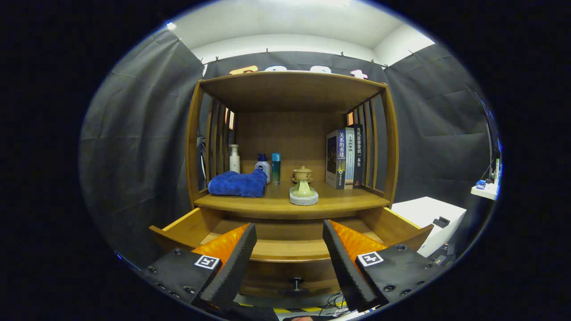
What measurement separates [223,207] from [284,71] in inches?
17.11

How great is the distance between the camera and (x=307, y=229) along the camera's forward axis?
0.412 m

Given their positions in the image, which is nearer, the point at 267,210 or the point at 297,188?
the point at 267,210

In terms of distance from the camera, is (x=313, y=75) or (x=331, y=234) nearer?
(x=331, y=234)

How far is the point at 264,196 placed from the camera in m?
0.423

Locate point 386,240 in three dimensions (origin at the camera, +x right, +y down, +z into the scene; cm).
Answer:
(26.6, 24.3, 26.2)

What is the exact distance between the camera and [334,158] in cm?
54.6

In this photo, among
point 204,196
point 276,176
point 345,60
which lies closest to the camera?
point 204,196

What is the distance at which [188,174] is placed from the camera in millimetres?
305

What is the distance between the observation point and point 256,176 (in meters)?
0.459

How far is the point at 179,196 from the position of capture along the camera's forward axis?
0.801 metres

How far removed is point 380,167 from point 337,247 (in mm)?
1172

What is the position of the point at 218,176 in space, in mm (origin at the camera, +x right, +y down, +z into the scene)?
(-217, 50, 403)

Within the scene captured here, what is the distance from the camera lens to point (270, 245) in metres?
0.319

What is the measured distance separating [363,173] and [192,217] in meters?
0.589

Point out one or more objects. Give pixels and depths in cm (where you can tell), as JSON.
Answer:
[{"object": "wooden drawer", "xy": [285, 249], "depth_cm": 30.2}, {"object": "small dark round knob", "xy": [296, 281]}, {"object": "wooden countertop", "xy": [348, 200], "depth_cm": 38.0}]

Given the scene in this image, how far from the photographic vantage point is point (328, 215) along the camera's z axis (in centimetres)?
48.1

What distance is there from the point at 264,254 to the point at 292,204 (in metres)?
0.171
